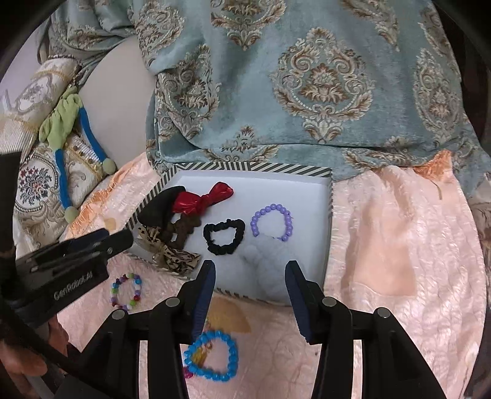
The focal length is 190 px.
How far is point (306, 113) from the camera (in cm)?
32.5
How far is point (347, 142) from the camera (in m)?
0.324
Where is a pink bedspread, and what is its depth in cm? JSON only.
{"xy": [406, 252], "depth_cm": 19.2}
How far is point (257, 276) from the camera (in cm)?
19.7
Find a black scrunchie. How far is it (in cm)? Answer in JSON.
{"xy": [218, 249], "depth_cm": 25.5}
